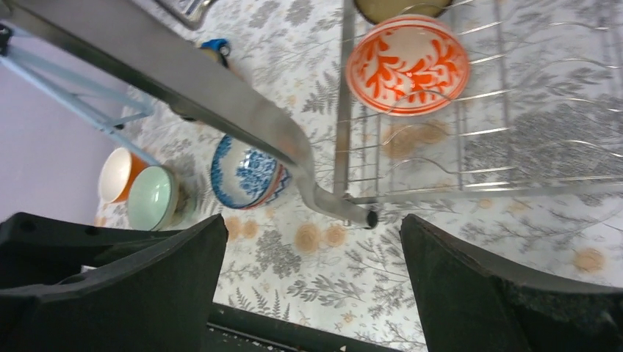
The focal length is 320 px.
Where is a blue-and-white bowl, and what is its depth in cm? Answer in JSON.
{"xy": [245, 169], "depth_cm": 47.3}
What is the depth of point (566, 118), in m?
0.30
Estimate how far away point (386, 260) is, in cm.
36.2
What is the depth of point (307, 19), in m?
0.53
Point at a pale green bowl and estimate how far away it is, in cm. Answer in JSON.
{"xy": [154, 191], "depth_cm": 54.6}
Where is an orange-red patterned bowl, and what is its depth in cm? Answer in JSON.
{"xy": [408, 65], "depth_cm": 34.4}
